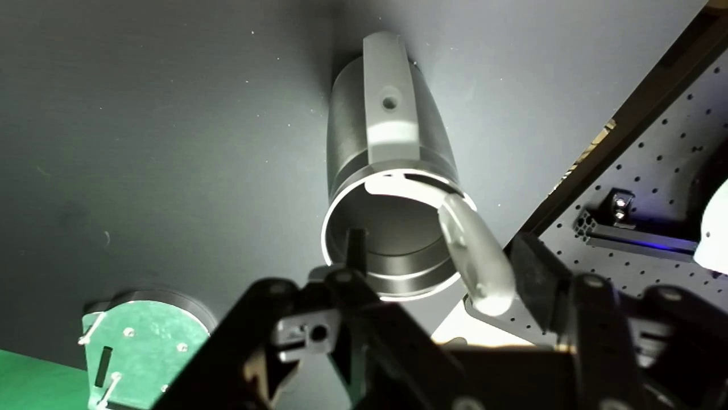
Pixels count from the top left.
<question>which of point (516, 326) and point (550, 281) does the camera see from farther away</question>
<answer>point (516, 326)</answer>
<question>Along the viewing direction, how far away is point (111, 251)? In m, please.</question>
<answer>0.504</answer>
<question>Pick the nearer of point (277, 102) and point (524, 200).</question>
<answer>point (277, 102)</answer>
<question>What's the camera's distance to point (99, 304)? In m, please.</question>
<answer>0.547</answer>
